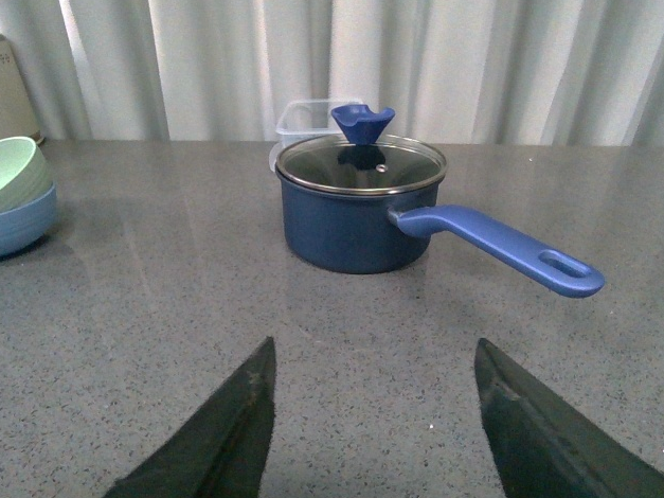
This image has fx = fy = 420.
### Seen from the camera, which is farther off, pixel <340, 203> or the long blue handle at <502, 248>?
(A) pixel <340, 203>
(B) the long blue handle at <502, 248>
A

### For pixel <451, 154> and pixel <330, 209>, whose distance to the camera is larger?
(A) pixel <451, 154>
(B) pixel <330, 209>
A

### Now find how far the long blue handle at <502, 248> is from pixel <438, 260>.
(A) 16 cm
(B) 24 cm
A

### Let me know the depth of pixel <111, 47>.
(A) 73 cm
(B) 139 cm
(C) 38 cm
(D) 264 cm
A

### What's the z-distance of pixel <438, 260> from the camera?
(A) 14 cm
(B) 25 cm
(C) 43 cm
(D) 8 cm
C

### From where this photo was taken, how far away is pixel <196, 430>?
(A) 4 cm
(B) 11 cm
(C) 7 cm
C

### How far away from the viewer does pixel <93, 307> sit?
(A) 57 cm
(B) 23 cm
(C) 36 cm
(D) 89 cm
C

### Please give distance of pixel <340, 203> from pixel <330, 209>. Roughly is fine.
1 cm

